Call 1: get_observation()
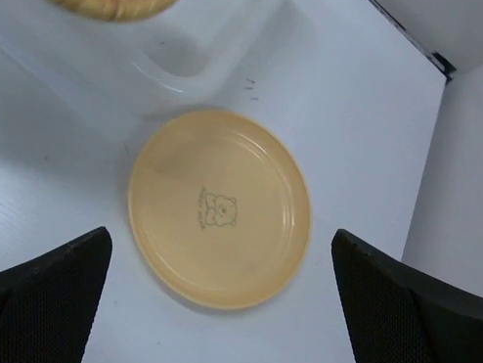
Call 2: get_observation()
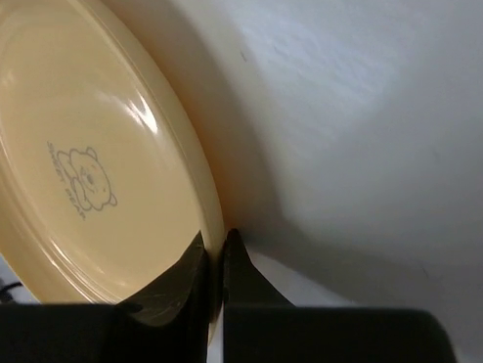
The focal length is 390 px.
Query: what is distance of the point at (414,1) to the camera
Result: 72 mm.
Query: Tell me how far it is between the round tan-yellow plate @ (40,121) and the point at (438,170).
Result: 176 mm.
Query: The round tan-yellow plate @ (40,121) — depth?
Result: 186 mm.
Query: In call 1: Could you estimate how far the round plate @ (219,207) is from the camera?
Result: 398 mm.
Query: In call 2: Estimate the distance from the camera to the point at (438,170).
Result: 85 mm.
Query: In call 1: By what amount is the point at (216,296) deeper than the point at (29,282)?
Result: 278 mm.
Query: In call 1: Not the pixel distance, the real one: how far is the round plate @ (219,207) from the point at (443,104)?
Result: 478 mm.
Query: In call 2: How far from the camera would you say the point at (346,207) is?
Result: 107 mm.
